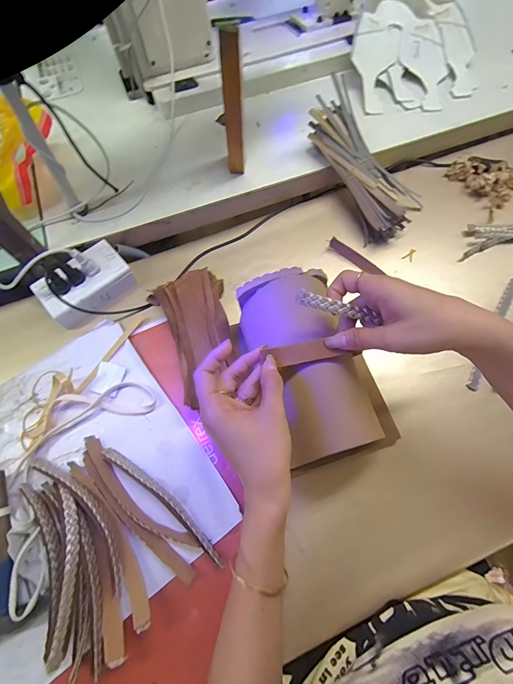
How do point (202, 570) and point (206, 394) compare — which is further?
point (202, 570)

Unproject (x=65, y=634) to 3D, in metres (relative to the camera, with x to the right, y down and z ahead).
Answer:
(-0.189, 0.290, 0.323)

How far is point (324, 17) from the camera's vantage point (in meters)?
0.631

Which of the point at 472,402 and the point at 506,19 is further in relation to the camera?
the point at 506,19

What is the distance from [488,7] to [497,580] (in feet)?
3.860

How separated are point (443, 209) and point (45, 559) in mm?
713

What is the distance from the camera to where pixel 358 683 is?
213 mm

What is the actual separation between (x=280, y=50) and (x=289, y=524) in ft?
2.626

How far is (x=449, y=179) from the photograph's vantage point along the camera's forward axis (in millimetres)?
550

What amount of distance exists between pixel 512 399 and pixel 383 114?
1.734 ft

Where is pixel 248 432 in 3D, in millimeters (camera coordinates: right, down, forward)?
(-7, 73, 265)

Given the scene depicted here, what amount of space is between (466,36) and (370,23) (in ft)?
0.580

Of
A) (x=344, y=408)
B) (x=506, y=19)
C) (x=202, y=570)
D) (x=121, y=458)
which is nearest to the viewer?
(x=344, y=408)

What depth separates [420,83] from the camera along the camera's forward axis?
58.3cm

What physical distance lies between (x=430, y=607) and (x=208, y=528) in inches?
9.14

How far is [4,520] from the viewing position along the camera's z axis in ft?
1.181

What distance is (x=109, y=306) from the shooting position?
0.466 m

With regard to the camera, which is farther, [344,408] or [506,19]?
[506,19]

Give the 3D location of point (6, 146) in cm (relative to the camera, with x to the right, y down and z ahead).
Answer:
(-35.6, -27.8, 46.4)

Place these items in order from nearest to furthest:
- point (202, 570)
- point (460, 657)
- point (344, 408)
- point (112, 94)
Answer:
1. point (460, 657)
2. point (344, 408)
3. point (202, 570)
4. point (112, 94)

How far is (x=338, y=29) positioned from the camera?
62.2cm

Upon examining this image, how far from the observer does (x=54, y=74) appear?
62.8cm

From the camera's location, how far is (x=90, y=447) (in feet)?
1.284
